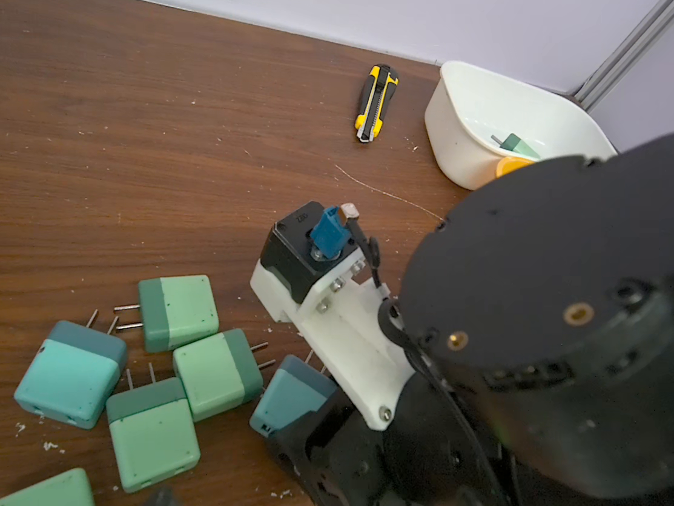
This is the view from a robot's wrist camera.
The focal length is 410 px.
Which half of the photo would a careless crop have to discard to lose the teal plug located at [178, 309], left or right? Left.
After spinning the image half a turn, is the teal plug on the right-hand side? Yes.
